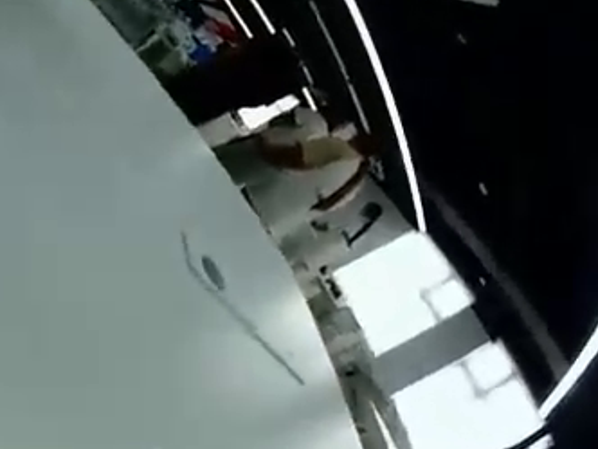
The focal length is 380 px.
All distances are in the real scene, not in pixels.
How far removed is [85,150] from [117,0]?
9.386 ft

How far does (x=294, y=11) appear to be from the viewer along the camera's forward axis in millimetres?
5600

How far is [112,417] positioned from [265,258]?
674 mm

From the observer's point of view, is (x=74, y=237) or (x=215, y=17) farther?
(x=215, y=17)

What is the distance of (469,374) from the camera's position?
15.025 ft

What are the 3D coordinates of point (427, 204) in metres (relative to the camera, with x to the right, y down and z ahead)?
(2.058, -0.377, 5.854)

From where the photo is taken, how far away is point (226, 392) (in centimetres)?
24.8

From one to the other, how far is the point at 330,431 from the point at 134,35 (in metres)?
2.939

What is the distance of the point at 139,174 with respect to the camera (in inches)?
12.92

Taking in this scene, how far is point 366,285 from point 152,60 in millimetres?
4521

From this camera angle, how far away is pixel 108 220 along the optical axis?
221 millimetres

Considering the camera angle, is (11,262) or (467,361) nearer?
(11,262)

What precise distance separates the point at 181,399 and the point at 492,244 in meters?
4.908

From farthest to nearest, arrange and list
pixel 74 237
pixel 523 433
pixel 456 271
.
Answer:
pixel 456 271, pixel 523 433, pixel 74 237

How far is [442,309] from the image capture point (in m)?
5.356

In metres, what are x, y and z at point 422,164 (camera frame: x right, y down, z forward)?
(1.764, -0.882, 5.197)

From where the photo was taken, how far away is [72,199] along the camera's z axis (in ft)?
0.627

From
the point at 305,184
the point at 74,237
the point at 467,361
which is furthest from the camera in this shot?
the point at 467,361

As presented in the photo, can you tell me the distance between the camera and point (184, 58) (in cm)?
270.9

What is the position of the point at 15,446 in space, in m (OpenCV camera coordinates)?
(-0.081, 0.063, 0.074)

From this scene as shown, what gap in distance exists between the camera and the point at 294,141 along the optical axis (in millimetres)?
2058

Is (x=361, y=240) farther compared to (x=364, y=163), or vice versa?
(x=361, y=240)

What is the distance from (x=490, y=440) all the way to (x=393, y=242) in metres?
3.457
